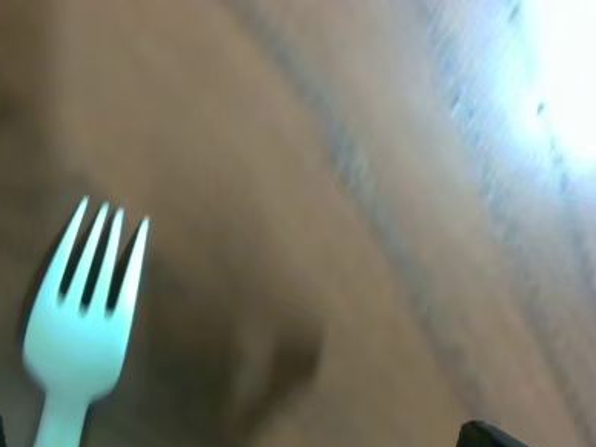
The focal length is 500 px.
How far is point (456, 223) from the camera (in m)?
0.114
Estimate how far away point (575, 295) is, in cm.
11.8
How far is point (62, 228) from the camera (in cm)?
12.3
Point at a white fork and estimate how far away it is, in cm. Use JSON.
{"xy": [79, 334], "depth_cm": 13.0}
